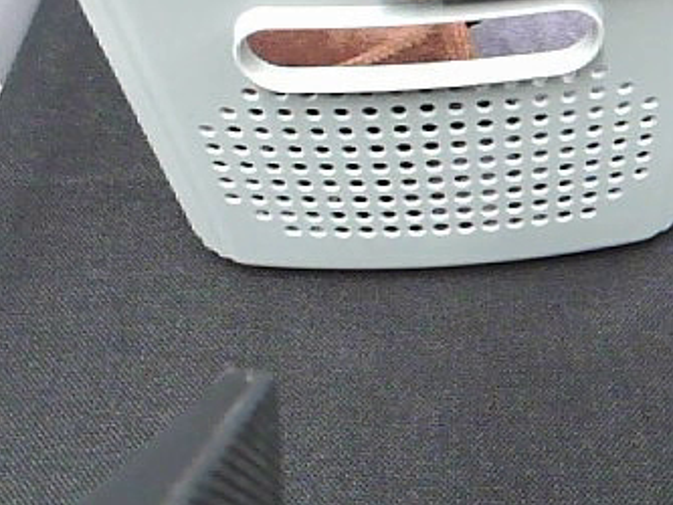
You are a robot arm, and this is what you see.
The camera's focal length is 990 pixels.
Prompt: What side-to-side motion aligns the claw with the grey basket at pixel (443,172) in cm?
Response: 1.0 to the left

